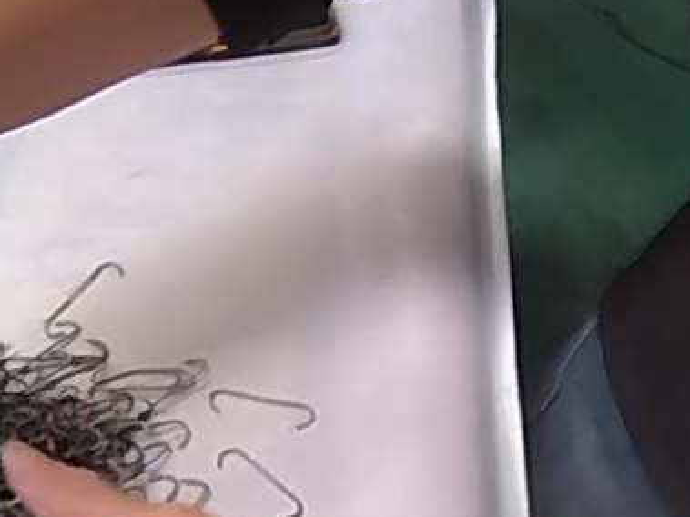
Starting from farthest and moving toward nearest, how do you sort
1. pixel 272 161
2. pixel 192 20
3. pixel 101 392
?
1. pixel 272 161
2. pixel 101 392
3. pixel 192 20

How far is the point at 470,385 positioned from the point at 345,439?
5.8cm

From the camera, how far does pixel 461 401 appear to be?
0.42 meters

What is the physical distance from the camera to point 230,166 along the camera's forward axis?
51.5cm

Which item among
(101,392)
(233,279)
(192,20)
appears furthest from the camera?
(233,279)

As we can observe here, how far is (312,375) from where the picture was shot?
0.43 metres

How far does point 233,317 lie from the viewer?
0.46 meters

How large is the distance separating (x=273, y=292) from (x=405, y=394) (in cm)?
8.1

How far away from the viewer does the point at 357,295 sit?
1.523 ft

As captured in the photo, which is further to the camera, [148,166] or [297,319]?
[148,166]

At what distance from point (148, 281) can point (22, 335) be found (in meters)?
0.06

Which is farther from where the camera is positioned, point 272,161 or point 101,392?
point 272,161

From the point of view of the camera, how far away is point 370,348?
0.44 metres

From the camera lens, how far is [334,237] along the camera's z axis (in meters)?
0.49

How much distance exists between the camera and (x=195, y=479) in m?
0.40

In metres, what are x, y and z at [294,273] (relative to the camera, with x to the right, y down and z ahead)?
(-0.023, 0.007, 0.475)

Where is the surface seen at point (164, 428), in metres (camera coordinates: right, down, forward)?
(-0.071, 0.067, 0.415)

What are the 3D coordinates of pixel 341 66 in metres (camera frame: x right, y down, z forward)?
(-0.002, -0.100, 0.546)

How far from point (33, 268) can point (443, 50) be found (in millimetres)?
233

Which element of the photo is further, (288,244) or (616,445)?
(288,244)

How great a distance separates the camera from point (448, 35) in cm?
54.8

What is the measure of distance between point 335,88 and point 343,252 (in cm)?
10.4

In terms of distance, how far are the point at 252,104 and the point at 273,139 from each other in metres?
0.02
